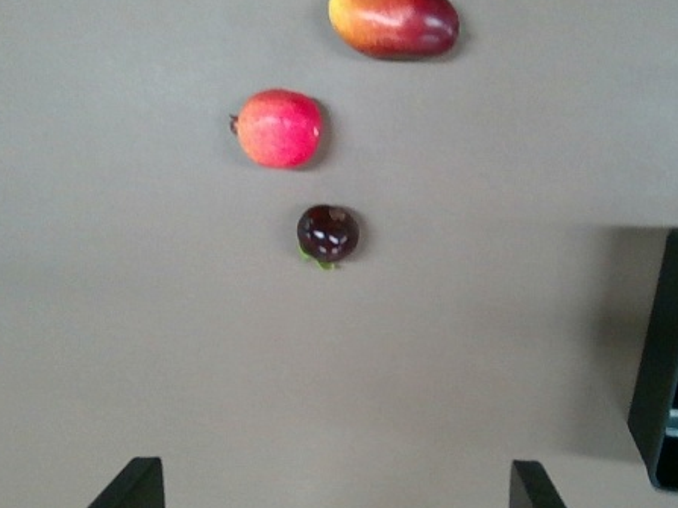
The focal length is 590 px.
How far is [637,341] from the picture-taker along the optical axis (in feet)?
1.934

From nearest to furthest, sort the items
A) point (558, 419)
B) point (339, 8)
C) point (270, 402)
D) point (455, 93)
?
point (339, 8) → point (455, 93) → point (558, 419) → point (270, 402)

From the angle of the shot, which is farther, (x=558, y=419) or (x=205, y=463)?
(x=205, y=463)

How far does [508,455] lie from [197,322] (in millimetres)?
375

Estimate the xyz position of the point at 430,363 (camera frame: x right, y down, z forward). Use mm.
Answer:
(99, 118, 629)

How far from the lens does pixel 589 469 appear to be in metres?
0.620

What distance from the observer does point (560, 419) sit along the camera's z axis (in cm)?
61.6

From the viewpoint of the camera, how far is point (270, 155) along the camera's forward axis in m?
0.555

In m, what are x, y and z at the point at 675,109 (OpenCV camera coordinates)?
(0.323, -0.138, 0.545)

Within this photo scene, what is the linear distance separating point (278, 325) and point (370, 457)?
0.183m

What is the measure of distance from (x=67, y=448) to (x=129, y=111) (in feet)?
1.341

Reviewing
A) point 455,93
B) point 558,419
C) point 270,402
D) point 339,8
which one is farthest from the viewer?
point 270,402

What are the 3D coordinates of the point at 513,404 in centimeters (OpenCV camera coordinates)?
(18.9, 16.3, 62.1)

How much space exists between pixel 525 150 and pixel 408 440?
336mm

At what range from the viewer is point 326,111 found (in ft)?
1.972

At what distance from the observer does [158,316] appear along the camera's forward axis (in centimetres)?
67.0

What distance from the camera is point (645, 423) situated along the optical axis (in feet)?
1.788

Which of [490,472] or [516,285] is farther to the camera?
[490,472]

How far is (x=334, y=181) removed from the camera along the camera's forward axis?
61.2 centimetres

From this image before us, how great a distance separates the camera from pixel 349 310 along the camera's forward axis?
0.633m

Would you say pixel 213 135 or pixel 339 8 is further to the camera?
pixel 213 135

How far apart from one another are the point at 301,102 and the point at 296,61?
0.069m

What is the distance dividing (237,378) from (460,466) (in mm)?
269
